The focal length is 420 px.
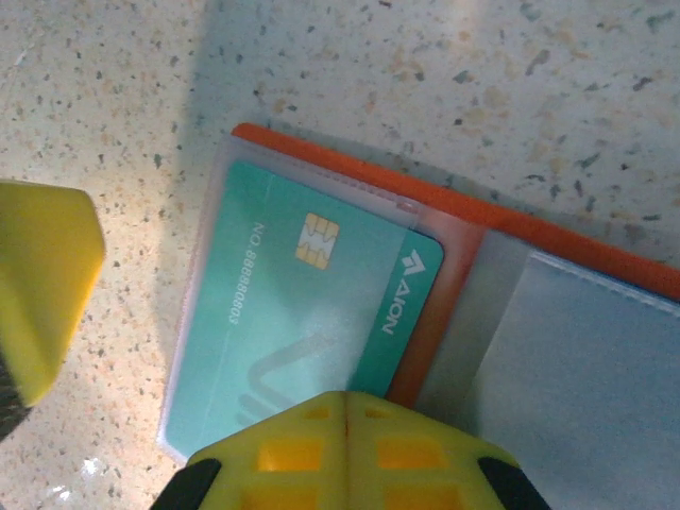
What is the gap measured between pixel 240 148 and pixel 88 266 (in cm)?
4.3

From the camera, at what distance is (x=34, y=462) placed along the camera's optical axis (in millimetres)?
180

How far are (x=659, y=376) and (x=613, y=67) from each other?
52 mm

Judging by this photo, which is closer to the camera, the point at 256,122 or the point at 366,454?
the point at 366,454

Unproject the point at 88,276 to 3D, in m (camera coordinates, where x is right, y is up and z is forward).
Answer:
(-0.048, -0.003, 0.078)

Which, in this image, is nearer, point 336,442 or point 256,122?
point 336,442

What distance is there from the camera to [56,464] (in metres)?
0.172

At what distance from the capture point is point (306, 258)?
0.306 feet

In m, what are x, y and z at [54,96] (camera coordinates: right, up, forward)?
(-0.102, 0.058, 0.147)

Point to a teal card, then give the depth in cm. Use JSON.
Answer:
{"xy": [308, 308], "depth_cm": 9.5}

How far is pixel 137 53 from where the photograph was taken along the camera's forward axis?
0.410 ft

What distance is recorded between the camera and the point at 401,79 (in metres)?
0.088

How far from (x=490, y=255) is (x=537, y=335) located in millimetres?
16

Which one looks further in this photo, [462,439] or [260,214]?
[260,214]

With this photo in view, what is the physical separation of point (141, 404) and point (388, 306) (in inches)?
4.09

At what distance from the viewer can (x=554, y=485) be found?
2.82 inches

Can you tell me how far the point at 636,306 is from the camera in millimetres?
63

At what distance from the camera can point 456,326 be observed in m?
0.079
